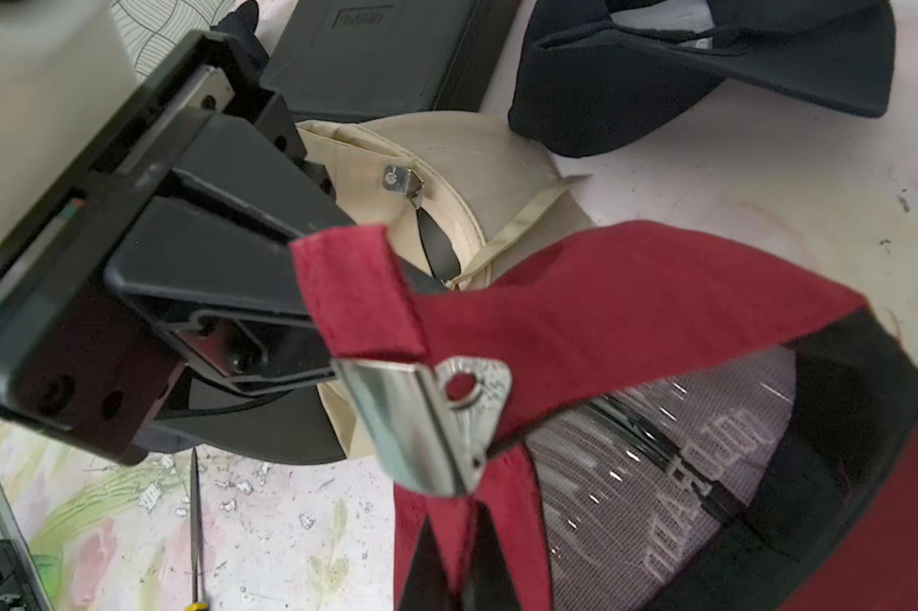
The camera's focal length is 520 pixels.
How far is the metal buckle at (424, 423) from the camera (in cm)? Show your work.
Actual size: about 1.9 cm
Edge pixels: (423, 363), (426, 495)
Size in the image = sqrt((426 - 423)^2 + (495 - 363)^2) = 132 px
Depth = focal length * actual size / size in the image = 520 * 1.9 / 132 = 7.5 cm
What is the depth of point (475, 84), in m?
0.42
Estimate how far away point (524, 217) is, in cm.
33.6
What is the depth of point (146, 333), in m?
0.12
